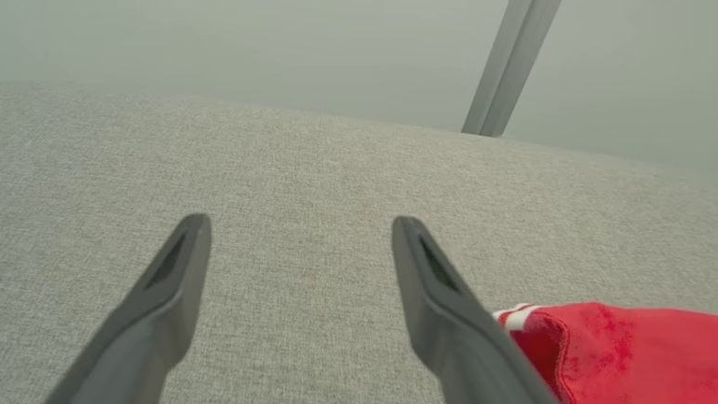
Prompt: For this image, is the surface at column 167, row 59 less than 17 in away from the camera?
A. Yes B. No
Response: B

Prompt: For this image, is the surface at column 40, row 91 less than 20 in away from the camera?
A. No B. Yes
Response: B

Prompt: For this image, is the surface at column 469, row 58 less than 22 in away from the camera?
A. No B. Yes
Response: A

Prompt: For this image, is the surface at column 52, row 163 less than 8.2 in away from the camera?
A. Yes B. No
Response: B

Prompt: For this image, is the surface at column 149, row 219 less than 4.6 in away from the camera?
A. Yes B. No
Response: B

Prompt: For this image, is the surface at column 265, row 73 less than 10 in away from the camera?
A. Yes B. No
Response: B

